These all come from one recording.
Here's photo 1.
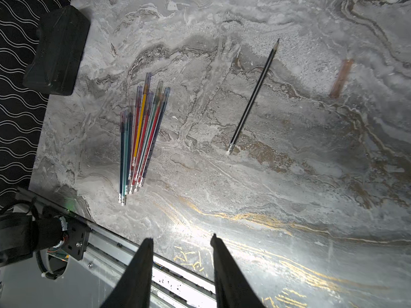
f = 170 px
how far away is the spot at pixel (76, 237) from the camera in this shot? The scene depth at the spot at pixel (76, 237) is 14.6 in.
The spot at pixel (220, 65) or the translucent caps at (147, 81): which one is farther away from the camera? Comparing the spot at pixel (220, 65) with the translucent caps at (147, 81), the object at greater depth is the translucent caps at (147, 81).
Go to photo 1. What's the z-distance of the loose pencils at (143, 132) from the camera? The photo places the loose pencils at (143, 132) at a depth of 13.8 in.
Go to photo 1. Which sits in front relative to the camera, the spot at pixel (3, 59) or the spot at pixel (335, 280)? Of the spot at pixel (3, 59) and the spot at pixel (335, 280), the shallower in depth is the spot at pixel (335, 280).
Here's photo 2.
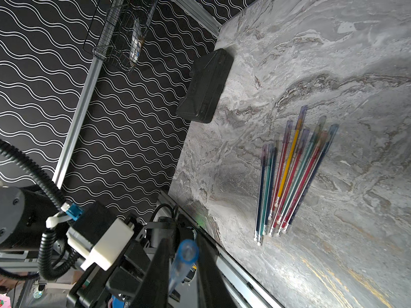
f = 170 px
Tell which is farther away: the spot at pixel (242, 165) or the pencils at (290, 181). Between the spot at pixel (242, 165) and the pencils at (290, 181), the object deeper in the scene is the spot at pixel (242, 165).
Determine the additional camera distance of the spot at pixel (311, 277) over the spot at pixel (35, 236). Depth-wise, the spot at pixel (311, 277) exceeds the spot at pixel (35, 236) by 4.9 in.
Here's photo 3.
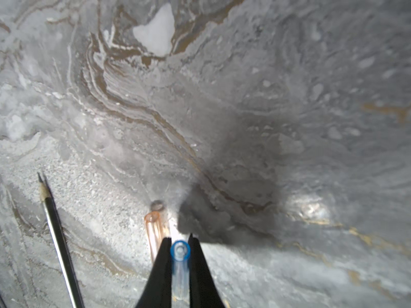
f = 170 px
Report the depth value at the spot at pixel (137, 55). From the viewpoint of this photo, the spot at pixel (137, 55) is 3.2 in away.
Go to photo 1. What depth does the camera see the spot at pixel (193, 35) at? The scene depth at the spot at pixel (193, 35) is 13.6 in.
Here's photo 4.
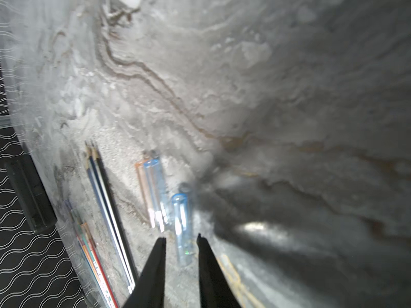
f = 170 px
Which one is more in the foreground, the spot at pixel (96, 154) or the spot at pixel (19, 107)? Of the spot at pixel (96, 154) and the spot at pixel (19, 107), the camera is closer to the spot at pixel (96, 154).
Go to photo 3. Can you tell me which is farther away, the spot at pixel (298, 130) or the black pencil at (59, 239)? As for the spot at pixel (298, 130) and the black pencil at (59, 239), the farther away is the black pencil at (59, 239).
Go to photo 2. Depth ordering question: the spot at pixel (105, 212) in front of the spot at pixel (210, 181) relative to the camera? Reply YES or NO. YES
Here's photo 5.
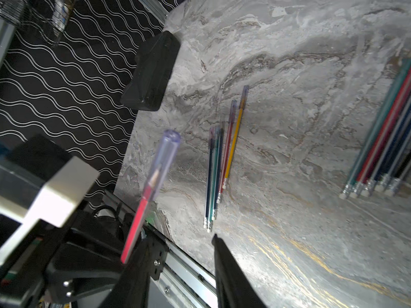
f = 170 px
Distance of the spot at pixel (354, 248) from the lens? Seen from the camera, the spot at pixel (354, 248) lies at a depth of 8.6 in.
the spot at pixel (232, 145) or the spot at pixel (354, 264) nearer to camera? For the spot at pixel (232, 145) versus the spot at pixel (354, 264), closer to the camera is the spot at pixel (354, 264).
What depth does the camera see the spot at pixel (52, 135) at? The spot at pixel (52, 135) lies at roughly 19.1 in from the camera.
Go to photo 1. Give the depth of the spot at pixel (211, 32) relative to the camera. The z-distance from the camera to the spot at pixel (211, 32) is 13.1 in.
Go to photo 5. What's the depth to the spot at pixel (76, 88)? The photo places the spot at pixel (76, 88) at a depth of 20.5 in.
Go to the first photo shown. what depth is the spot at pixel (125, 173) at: The spot at pixel (125, 173) appears at a camera distance of 13.8 in.
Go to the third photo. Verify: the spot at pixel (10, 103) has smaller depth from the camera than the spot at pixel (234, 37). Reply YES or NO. NO
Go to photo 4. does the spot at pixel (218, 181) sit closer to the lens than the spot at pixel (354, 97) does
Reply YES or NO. NO
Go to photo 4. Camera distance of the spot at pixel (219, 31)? The camera sees the spot at pixel (219, 31) at a depth of 2.6 in.
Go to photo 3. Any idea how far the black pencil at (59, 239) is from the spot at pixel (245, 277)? The 3D distance between the black pencil at (59, 239) and the spot at pixel (245, 277) comes to 5.6 in.
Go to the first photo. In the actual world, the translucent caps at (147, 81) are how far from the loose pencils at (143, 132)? The segment joining the translucent caps at (147, 81) and the loose pencils at (143, 132) has a length of 4.3 in.
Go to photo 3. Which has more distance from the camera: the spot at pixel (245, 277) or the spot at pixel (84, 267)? Between the spot at pixel (84, 267) and the spot at pixel (245, 277), the more distant from the lens is the spot at pixel (84, 267).
